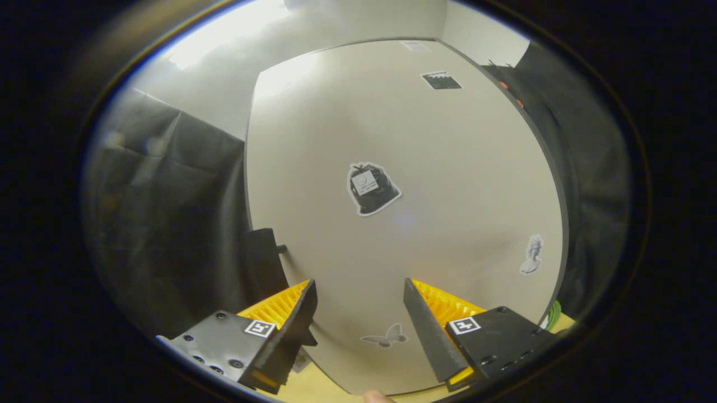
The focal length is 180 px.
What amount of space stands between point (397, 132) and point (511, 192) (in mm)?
121

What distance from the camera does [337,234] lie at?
155 millimetres

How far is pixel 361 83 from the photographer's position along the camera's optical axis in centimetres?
17.0

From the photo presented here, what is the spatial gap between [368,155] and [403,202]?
2.25 inches

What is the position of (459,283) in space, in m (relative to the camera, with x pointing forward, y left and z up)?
(0.126, -0.079, -0.071)

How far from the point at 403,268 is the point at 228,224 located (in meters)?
0.755

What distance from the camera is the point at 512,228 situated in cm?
11.9

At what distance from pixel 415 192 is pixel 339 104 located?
0.139 m

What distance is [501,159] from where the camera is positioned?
0.127 meters

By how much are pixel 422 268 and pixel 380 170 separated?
9.9 cm

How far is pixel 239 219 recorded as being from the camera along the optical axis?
677mm

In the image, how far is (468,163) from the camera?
13.5 cm

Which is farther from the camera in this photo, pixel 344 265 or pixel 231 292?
pixel 231 292

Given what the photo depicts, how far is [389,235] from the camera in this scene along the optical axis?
0.145 m

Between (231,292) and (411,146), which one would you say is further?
(231,292)

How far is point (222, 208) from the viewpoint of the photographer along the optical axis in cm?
59.4

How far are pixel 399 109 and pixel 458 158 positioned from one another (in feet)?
0.261

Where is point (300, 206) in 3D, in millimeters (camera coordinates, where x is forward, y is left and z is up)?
(166, 59, 2)

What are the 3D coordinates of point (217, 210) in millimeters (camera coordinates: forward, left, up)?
(565, 587, -9)

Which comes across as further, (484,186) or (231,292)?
(231,292)

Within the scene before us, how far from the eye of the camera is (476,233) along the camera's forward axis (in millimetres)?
127
